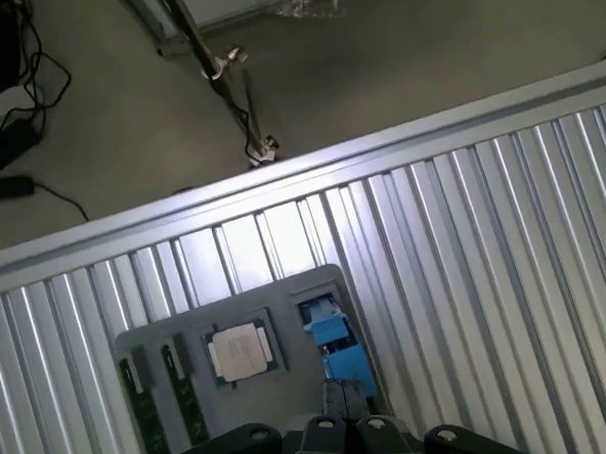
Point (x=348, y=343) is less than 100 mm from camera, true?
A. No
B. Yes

A. No

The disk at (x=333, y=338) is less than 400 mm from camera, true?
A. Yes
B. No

A. Yes

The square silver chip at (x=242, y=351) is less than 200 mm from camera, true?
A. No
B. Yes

A. No

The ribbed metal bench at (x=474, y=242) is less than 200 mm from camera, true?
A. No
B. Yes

A. No

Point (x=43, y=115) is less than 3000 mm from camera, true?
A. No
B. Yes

B. Yes

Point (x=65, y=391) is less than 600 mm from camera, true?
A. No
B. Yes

B. Yes

